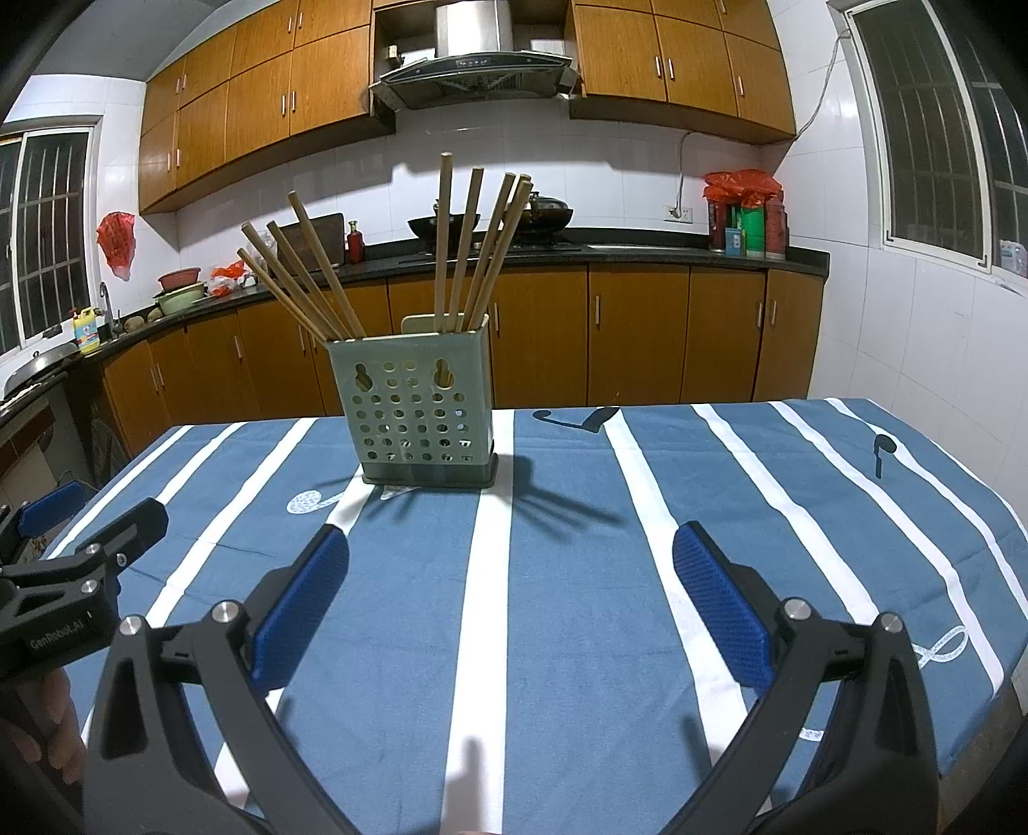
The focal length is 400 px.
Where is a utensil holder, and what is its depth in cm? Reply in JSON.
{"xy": [416, 392], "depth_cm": 31.4}
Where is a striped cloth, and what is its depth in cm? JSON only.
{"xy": [512, 662], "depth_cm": 19.4}
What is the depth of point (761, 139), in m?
1.397
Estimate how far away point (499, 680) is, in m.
0.183
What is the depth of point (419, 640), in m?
0.208
